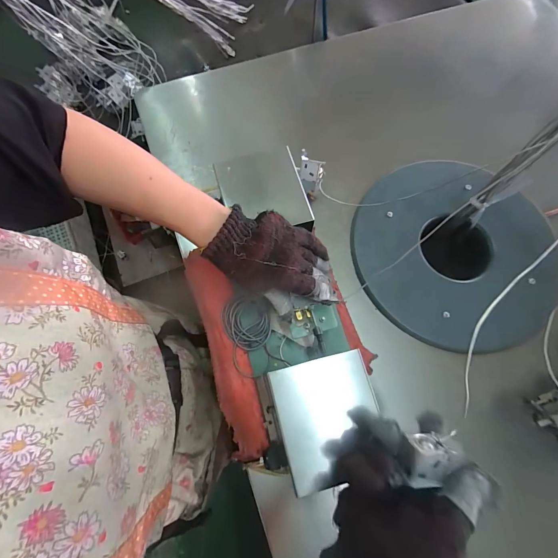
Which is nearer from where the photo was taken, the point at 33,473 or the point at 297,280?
the point at 33,473

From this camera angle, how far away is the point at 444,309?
459 mm

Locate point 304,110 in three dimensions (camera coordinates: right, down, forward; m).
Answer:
(0.053, -0.361, 0.657)

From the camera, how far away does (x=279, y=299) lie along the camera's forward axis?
1.219ft

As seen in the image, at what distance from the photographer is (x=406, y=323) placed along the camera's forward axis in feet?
1.487

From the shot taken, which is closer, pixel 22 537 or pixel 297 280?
pixel 22 537

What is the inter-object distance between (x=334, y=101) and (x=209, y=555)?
1444mm

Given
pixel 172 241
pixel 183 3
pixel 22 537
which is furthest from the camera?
pixel 172 241

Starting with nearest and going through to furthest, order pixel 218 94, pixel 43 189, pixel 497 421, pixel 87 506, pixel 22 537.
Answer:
pixel 22 537, pixel 87 506, pixel 43 189, pixel 497 421, pixel 218 94

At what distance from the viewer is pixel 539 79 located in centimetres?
60.8

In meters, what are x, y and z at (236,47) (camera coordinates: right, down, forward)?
(-0.128, -0.686, 0.898)

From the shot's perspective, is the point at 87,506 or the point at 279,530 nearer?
the point at 87,506

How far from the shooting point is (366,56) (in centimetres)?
63.4

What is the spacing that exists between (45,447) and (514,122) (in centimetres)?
87.3

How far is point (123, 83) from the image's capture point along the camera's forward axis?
2.403 ft

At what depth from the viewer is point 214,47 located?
88.1 cm

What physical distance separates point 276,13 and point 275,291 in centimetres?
96.7

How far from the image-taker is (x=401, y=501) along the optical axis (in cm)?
24.8

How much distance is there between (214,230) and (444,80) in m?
0.624

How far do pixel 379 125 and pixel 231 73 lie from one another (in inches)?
13.21

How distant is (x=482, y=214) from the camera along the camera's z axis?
0.498m

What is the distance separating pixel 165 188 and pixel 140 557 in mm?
318

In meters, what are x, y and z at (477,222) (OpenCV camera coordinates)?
(0.313, -0.089, 0.495)
